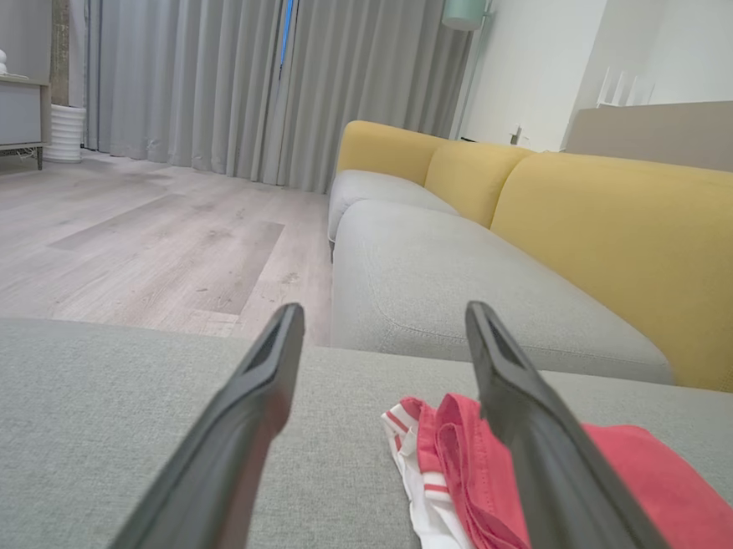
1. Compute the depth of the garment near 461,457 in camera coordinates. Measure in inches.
About 8.8 in
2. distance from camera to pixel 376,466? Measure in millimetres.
About 263 mm
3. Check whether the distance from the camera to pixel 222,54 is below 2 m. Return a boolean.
False
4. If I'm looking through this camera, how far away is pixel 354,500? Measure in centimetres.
About 23.6 cm
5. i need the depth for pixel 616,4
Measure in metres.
About 1.633 m
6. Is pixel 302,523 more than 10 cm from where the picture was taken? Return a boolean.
True
